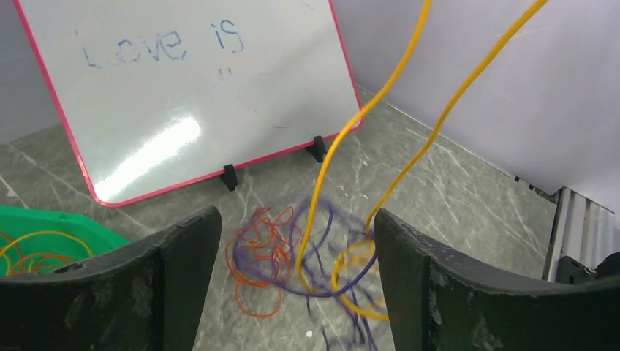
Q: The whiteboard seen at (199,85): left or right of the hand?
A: left
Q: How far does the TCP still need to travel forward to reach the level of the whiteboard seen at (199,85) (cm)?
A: 29 cm
